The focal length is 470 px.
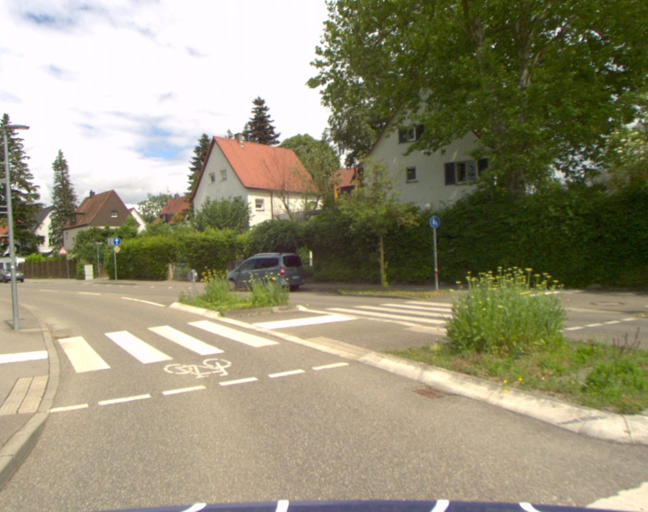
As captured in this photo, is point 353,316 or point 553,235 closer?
point 353,316

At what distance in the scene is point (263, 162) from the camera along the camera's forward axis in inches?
1661

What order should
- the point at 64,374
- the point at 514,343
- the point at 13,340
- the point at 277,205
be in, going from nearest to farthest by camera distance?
the point at 514,343
the point at 64,374
the point at 13,340
the point at 277,205

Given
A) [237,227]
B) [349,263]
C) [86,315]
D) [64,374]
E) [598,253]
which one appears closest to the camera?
[64,374]

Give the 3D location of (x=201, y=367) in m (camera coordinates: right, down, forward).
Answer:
(-2.07, 1.84, 7.67)

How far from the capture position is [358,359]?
785 cm

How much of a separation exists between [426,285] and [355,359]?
42.9 ft

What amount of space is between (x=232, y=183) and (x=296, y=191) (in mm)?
5735

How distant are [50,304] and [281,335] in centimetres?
1445

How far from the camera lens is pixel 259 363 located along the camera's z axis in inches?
306

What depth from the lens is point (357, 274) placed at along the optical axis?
22442 millimetres

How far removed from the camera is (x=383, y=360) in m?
7.80

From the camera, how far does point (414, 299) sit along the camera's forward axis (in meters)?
16.3

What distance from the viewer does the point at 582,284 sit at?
55.0ft

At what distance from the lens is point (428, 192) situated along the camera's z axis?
29.3 m

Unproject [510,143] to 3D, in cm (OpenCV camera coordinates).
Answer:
(635, -389, 1707)

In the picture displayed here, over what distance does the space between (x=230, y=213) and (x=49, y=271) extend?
27.2 m

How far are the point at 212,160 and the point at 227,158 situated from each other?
2215 millimetres

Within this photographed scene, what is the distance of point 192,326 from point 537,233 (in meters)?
12.3

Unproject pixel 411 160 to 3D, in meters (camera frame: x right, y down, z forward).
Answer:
(5.19, -5.83, 29.63)

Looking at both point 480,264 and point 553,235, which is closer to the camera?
point 553,235

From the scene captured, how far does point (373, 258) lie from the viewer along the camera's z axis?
2164cm

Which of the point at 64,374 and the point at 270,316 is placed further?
the point at 270,316
